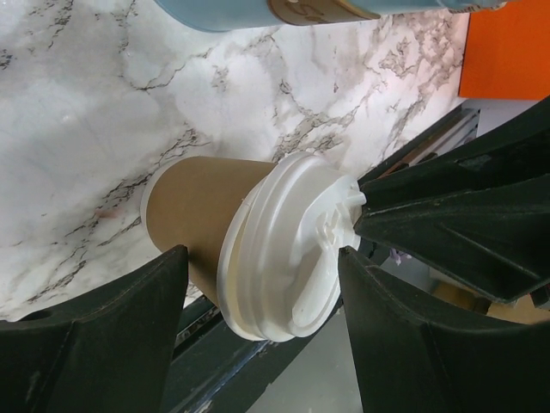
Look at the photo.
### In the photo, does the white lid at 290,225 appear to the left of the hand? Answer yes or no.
No.

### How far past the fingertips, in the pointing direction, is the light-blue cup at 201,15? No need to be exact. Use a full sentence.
The axial distance from the jaws to the light-blue cup at 201,15 is 0.10 metres.

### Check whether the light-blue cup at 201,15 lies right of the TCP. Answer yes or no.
No.

